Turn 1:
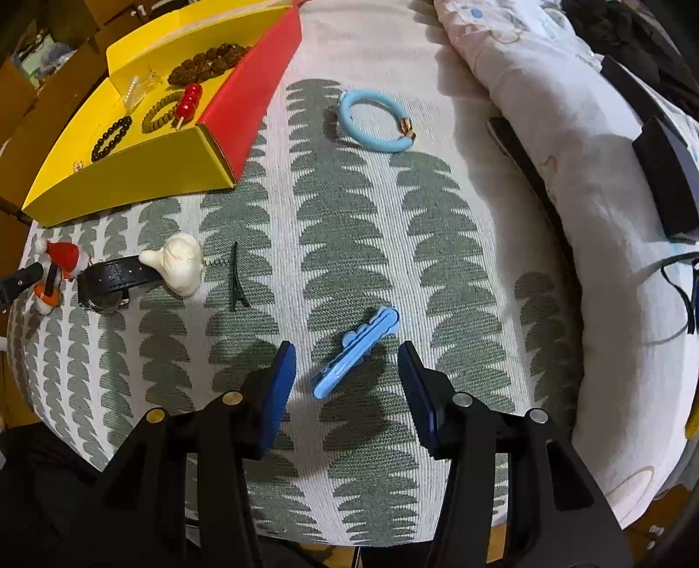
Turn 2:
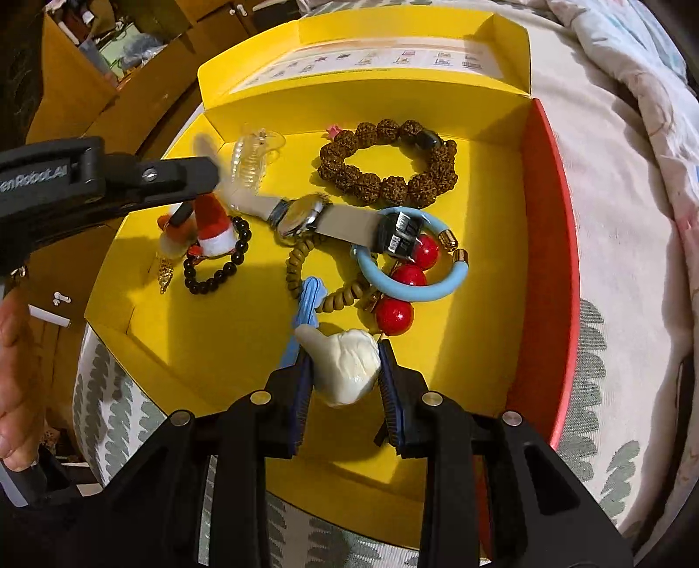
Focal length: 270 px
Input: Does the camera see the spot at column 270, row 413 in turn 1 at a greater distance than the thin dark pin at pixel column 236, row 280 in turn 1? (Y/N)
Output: N.
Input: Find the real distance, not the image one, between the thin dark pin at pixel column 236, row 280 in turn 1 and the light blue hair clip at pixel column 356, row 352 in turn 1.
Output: Roughly 79 mm.
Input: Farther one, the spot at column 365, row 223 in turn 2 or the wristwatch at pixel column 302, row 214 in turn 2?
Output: The wristwatch at pixel column 302, row 214 in turn 2, it's more distant.
